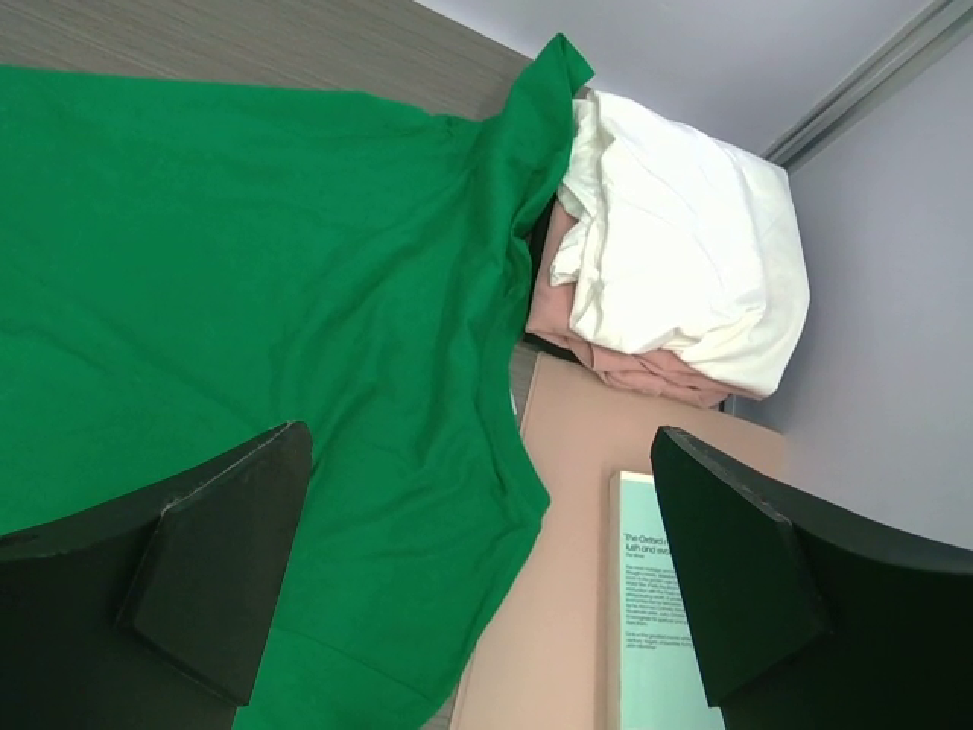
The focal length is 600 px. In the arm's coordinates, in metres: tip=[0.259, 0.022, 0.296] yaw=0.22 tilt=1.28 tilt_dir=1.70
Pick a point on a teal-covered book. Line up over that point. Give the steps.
Teal-covered book: pixel (657, 692)
Spot straight below the gripper: (352, 541)
Gap right in the picture: about 0.209 m
Gap up in the picture: about -0.093 m
Picture right, in the arm's axes = (cos(yaw), sin(yaw)) = (cos(0.22), sin(0.22)) = (0.976, 0.218)
Picture up, in the arm's axes = (-sin(yaw), cos(yaw)) = (-0.218, 0.976)
Move = gap right * picture right + gap up * picture up = 0.209 * (0.976, 0.218) + (-0.093) * (-0.218, 0.976) = (0.224, -0.045) m
Goal = tip + move = (0.259, 0.022) + (0.224, -0.045) = (0.483, -0.023) m
Length of the move = sqrt(0.224^2 + (-0.045)^2) = 0.228 m
Already lined up (within 0.02 m)? 0.228 >= 0.02, so no
